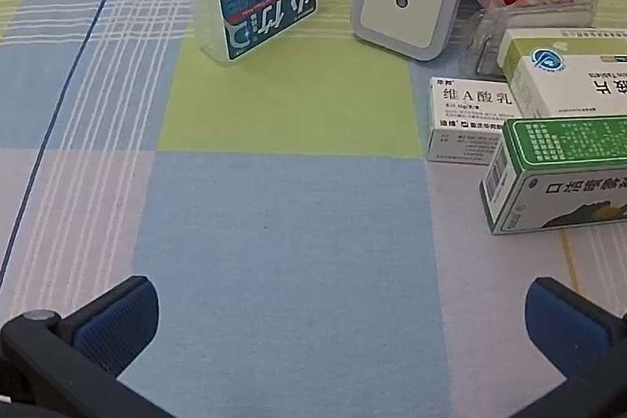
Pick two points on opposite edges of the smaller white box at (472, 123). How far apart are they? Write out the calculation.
Real size ≈ 4.6 cm
Endpoints: (470, 164), (476, 80)
Size in the image = √((476 - 470)² + (164 - 80)²) = 84 px
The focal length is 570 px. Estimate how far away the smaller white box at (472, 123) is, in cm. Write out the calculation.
Depth = focal length · real size / size in the image = 570 · 4.6 / 84 = 31.2 cm
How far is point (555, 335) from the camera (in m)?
0.12
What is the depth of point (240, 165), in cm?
29.8
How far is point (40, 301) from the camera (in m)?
0.24
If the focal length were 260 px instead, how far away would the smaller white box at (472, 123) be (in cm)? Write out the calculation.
Depth = focal length · real size / size in the image = 260 · 4.6 / 84 = 14.2 cm
